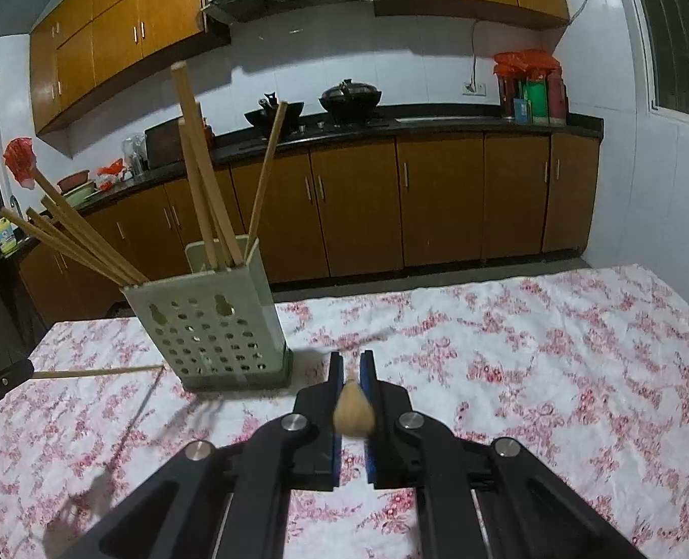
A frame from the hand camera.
Find the depth of the utensil holder at pixel <211, 329>. (in cm) Just the number.
=> 25.7
What depth does the camera see pixel <337, 525> at, in cm? Just the number.
=> 17.3
Where along the depth axis is pixel <452, 38>, counting from the camera, in cm? Just the number.
=> 138.7
